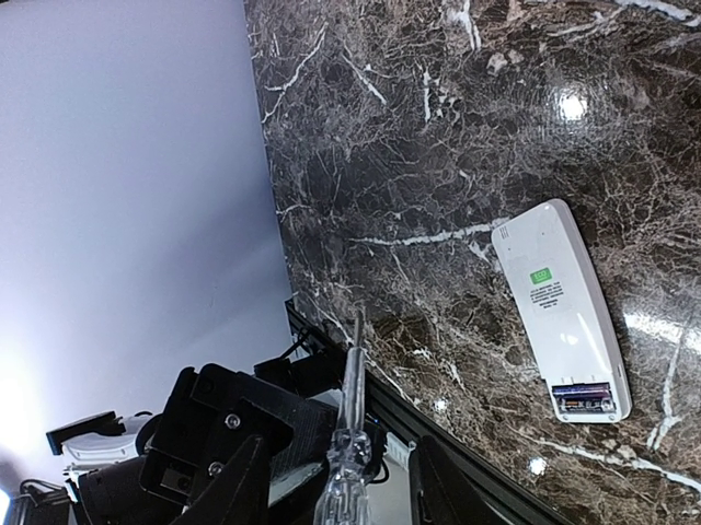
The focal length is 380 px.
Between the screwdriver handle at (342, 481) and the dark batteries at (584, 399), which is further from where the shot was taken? The dark batteries
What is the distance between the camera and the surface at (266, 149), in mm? 614 millimetres
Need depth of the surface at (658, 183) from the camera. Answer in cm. 13.1 centimetres
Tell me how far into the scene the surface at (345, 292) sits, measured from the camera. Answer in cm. 48.4 centimetres
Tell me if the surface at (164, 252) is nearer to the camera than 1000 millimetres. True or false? True
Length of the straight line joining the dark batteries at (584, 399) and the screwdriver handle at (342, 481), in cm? 18.1 centimetres
